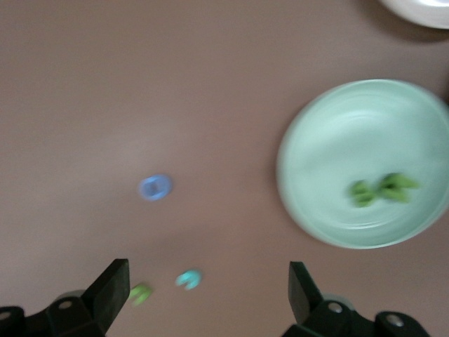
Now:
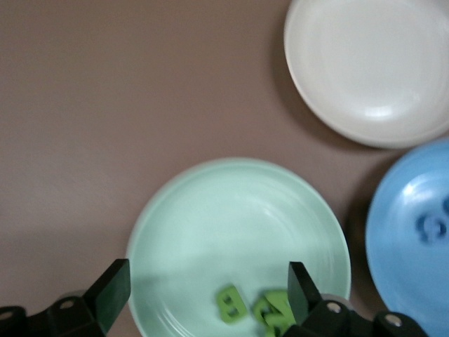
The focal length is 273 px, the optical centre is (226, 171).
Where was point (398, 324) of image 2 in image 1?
on the gripper
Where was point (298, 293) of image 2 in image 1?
on the gripper
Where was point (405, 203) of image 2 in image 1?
out of view
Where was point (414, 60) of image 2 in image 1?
out of view
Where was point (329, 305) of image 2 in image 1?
on the gripper
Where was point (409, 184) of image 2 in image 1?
out of view
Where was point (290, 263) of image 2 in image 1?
on the gripper
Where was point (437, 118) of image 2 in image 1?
out of view
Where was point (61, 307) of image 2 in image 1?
on the gripper
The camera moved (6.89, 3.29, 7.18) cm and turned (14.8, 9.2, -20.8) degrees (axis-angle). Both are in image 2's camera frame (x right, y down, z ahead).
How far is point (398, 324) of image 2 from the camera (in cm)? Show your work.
Same point in image 1: it moves with the camera, so can't triangulate
Estimated depth ~ 9.3 cm
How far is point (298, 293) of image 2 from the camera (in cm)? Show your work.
Same point in image 1: it moves with the camera, so can't triangulate
Estimated depth ~ 12.7 cm
